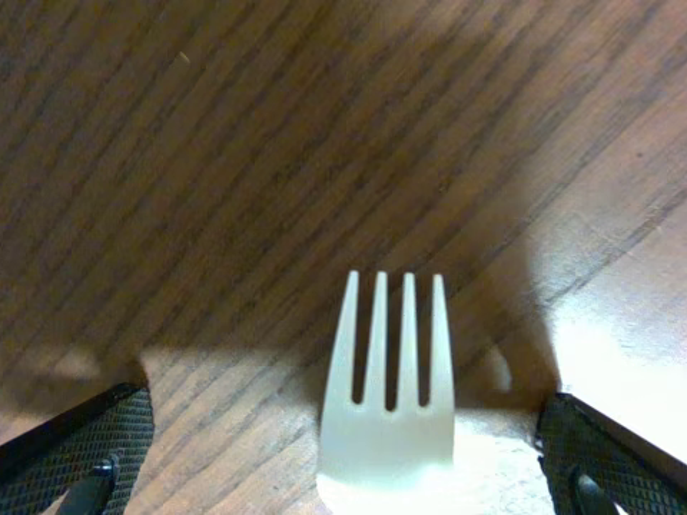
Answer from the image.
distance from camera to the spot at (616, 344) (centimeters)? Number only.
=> 9.1
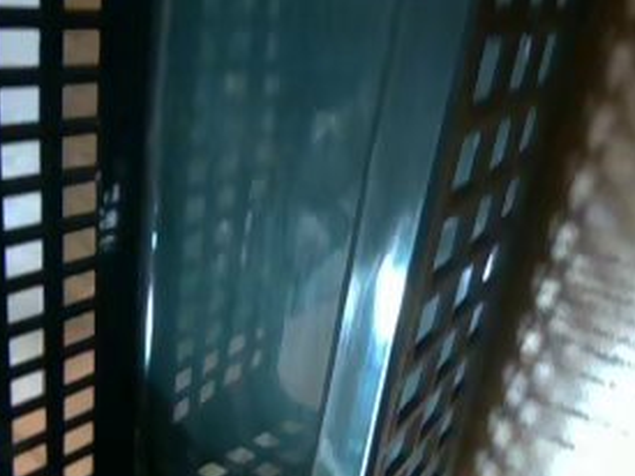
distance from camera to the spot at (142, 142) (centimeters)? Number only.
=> 20.9
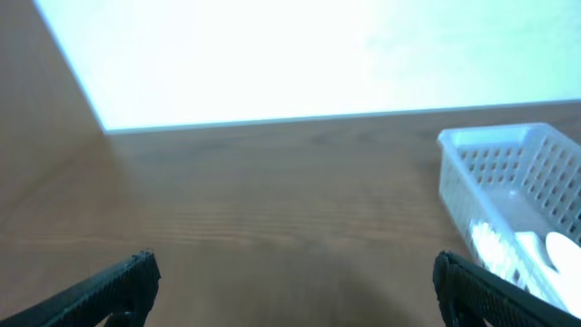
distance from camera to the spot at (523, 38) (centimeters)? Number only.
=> 50.9
